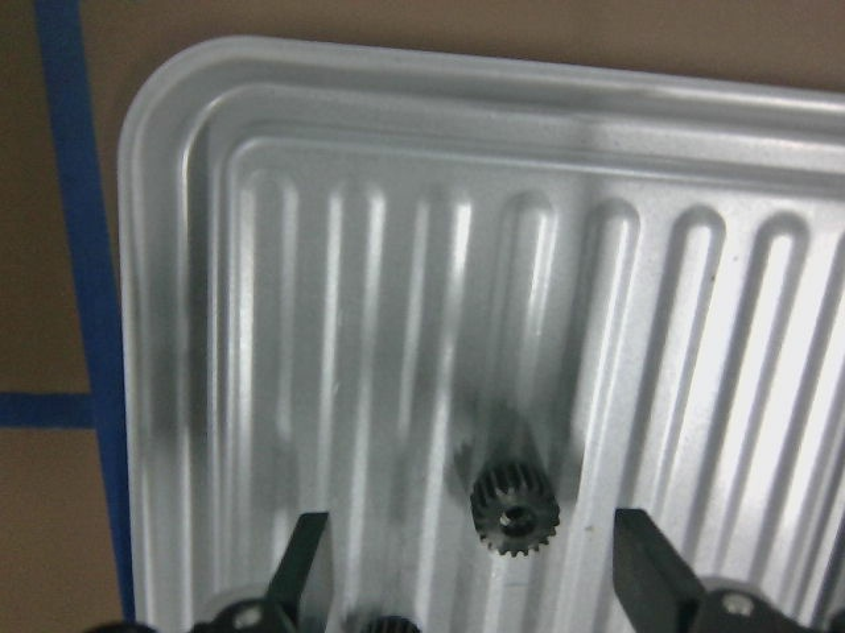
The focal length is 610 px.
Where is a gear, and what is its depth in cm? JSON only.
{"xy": [515, 507], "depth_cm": 15.5}
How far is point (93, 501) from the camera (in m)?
0.17
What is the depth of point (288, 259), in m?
0.15
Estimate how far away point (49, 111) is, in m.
0.14
